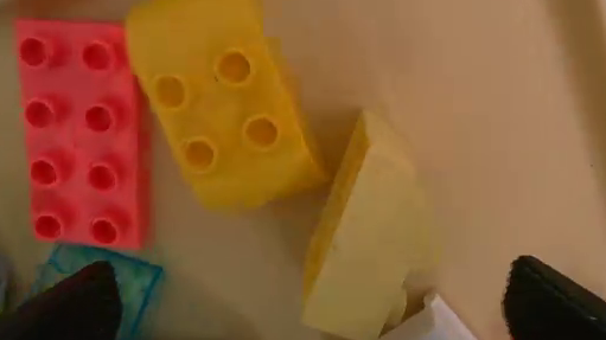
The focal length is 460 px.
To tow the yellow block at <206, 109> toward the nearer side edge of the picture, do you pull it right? No
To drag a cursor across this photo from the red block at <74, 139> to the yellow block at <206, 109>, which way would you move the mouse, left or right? Right
